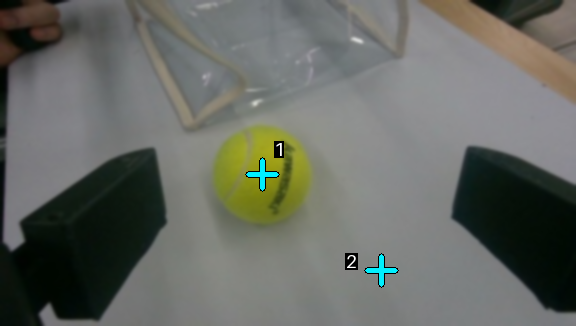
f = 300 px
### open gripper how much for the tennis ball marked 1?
6.2 cm

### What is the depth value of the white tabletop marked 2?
19.9 cm

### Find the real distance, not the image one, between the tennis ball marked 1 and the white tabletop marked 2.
10.5 cm

